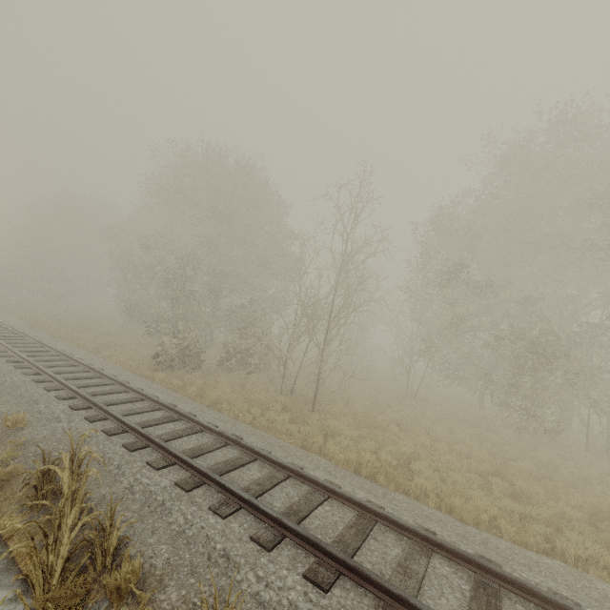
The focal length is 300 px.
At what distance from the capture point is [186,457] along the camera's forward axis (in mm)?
6492

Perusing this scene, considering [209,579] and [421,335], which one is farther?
[421,335]

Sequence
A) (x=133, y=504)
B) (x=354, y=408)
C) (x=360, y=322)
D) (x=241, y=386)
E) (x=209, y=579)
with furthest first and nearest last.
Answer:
1. (x=360, y=322)
2. (x=241, y=386)
3. (x=354, y=408)
4. (x=133, y=504)
5. (x=209, y=579)

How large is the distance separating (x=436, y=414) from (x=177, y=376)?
13460mm

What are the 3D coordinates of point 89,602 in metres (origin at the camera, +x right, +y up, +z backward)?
(-2.79, -3.85, -3.95)

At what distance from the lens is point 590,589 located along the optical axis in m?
5.12

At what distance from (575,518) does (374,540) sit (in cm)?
614

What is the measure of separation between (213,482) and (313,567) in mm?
2473

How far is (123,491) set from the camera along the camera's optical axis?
223 inches

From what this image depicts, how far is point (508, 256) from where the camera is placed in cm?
1705

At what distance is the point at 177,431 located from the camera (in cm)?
805

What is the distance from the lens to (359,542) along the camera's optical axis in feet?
16.5

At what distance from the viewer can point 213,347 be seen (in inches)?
987

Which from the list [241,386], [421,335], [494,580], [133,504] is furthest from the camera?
[421,335]

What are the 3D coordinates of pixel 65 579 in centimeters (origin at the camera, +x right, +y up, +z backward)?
(-310, -356, -395)

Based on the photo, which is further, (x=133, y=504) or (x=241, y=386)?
(x=241, y=386)

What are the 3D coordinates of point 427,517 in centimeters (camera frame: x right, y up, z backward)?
(258, -446, -642)

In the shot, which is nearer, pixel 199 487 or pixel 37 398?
pixel 199 487

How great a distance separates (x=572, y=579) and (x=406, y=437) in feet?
21.3

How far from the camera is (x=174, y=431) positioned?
8.02 meters

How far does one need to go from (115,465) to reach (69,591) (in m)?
2.64

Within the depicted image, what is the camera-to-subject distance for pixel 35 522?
3.62 metres

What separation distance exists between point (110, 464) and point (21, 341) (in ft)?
44.1
